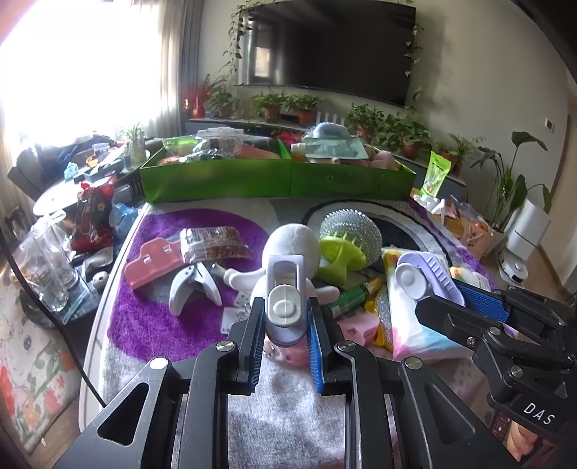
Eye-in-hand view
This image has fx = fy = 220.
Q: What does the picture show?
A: Black robotic grippers reach toward a cluttered table of toys, packets and household items, with green bins, potted plants and a large TV behind it.
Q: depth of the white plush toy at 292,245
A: Its depth is about 21.2 centimeters.
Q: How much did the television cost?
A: The photo can't tell me its price.
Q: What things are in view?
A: There are black grippers, a white plush toy, a metallic mesh ball, packets, green bins, clear glasses, potted plants, a purple mat and a TV.
